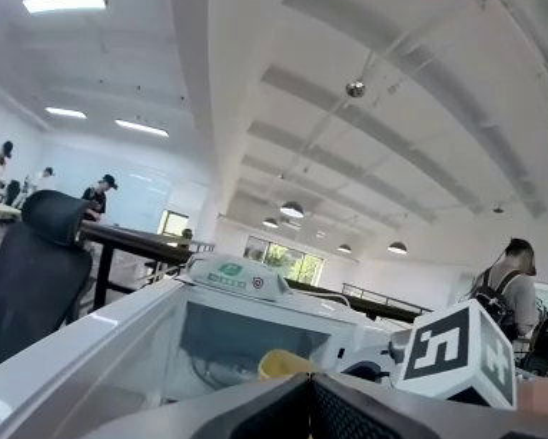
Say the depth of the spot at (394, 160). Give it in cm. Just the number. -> 391
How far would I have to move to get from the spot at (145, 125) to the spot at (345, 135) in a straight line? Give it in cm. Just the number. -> 398
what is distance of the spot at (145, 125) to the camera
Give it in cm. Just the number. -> 427
